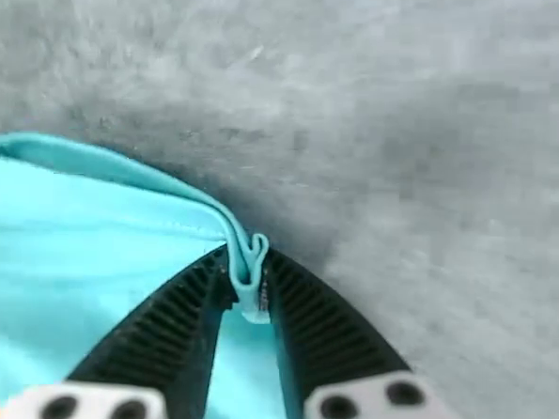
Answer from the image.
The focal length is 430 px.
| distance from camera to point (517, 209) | 14.3 centimeters |
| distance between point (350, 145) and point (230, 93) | 4.0 centimeters |
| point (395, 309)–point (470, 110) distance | 8.6 centimeters |
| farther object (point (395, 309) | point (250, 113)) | Point (395, 309) |
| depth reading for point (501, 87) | 11.9 centimeters |
